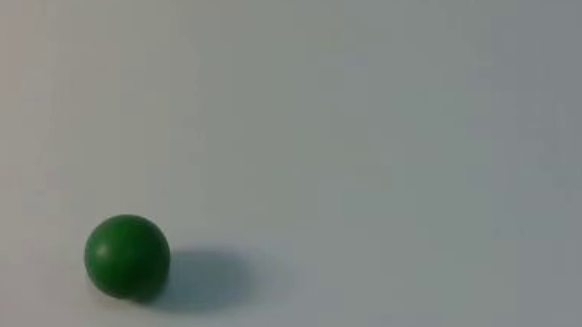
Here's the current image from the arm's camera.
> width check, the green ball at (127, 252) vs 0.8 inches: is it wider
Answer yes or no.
yes
